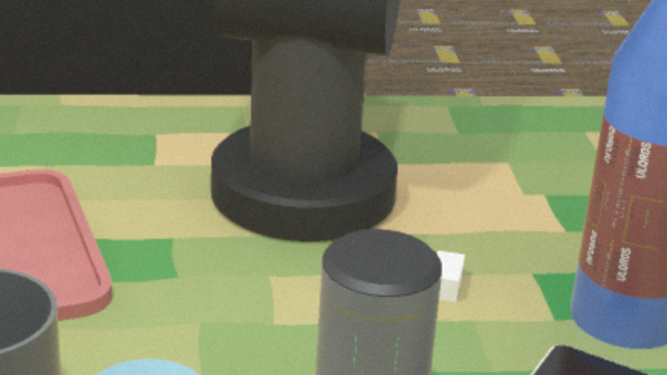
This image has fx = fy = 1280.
Of the spot at (554,259) and the can near (375,345), the one with the larger depth is the spot at (554,259).
Of the spot at (634,127) and the spot at (348,288), the more remote from the camera is the spot at (634,127).
The distance from the camera to the spot at (222,339) comes out to 83.3 cm.
Comparing the spot at (447,195) and the spot at (626,198), the more distant object is the spot at (447,195).
In camera coordinates, the spot at (606,179) has a depth of 81.0 cm.
The distance separating the spot at (222,339) and the can near (375,345) is roughly 17.3 cm.
The distance from the spot at (348,288) to the spot at (634,127) is 22.2 cm.
